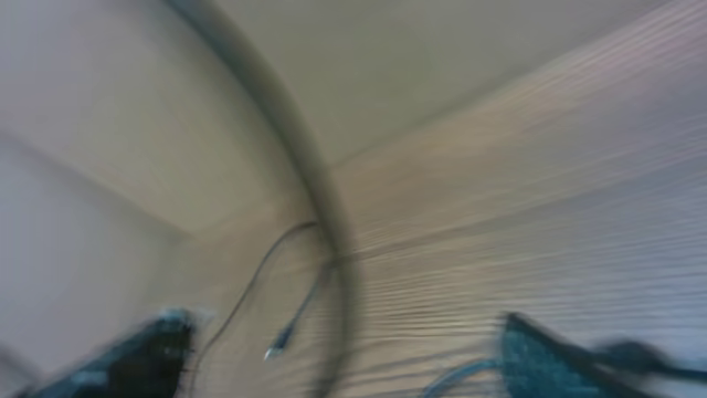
Report fingertip-to-small plug at column 278, row 346 range. In cm, please.
32.9 centimeters
